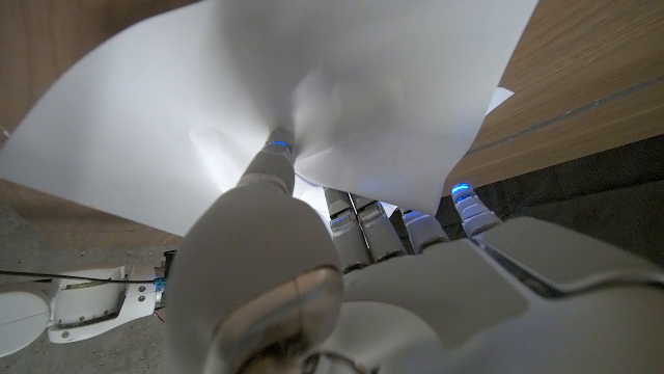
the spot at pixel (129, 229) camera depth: 49cm.
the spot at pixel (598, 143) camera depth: 37cm.
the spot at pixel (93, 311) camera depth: 31cm.
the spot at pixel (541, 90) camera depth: 21cm.
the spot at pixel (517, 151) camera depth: 35cm.
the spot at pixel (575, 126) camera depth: 29cm.
